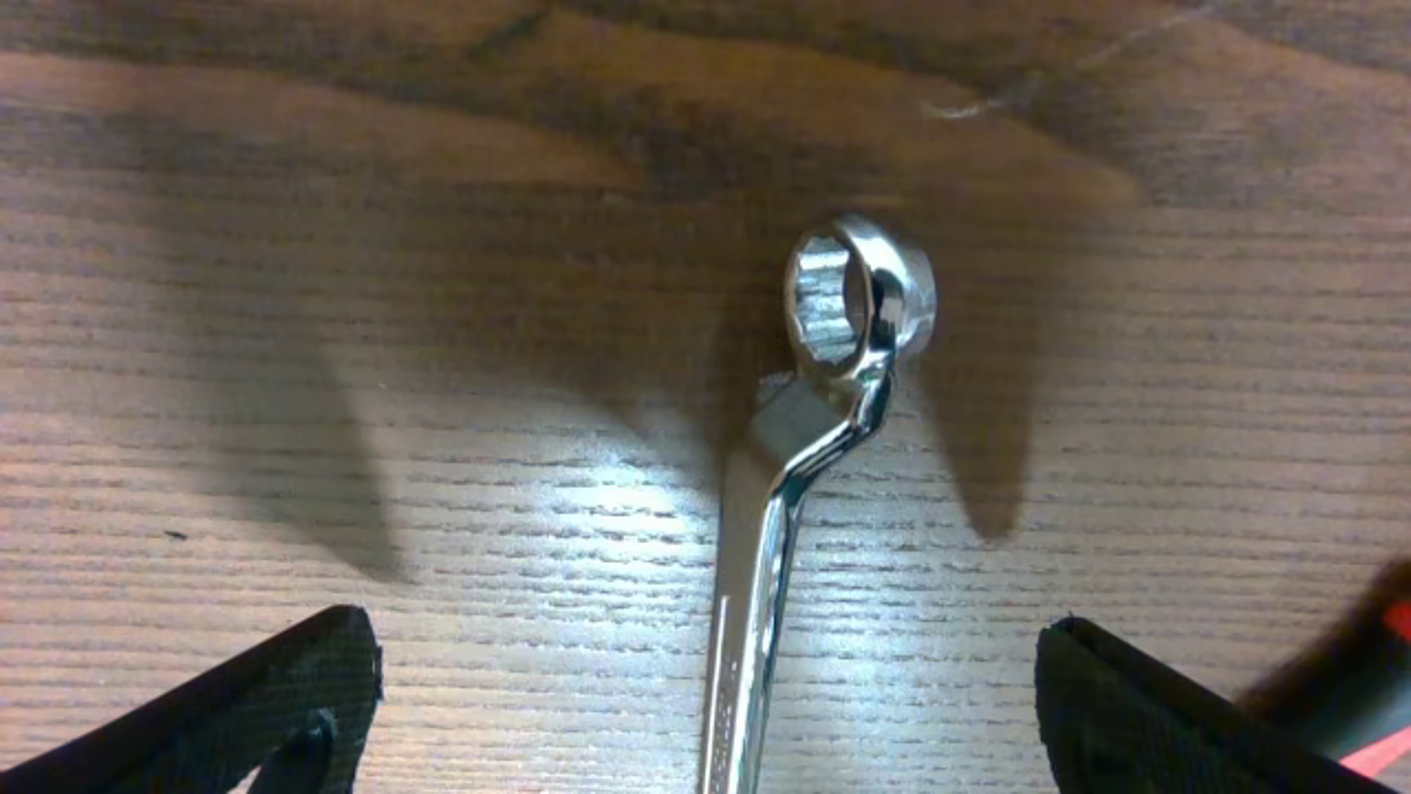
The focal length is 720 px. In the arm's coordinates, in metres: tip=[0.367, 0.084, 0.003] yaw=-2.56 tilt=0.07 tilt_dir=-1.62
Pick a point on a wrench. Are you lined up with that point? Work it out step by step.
Wrench: at (770, 530)
Going straight down, the gripper lands at: (700, 582)
Error right in the picture ≈ 0.009 m
Error up in the picture ≈ 0.011 m
Picture right, in the arm's axes = (cos(yaw), sin(yaw)) = (cos(-2.56), sin(-2.56)) = (-0.836, -0.549)
Picture up, in the arm's axes = (-sin(yaw), cos(yaw)) = (0.549, -0.836)
Move = error right * picture right + error up * picture up = 0.009 * (-0.836, -0.549) + 0.011 * (0.549, -0.836) = (-0.001, -0.014) m
Target = tip + move = (0.367, 0.084) + (-0.001, -0.014) = (0.366, 0.070) m
Distance to move = sqrt((-0.001)^2 + (-0.014)^2) = 0.014 m
Lined up (within 0.02 m)? 0.014 < 0.02, so yes
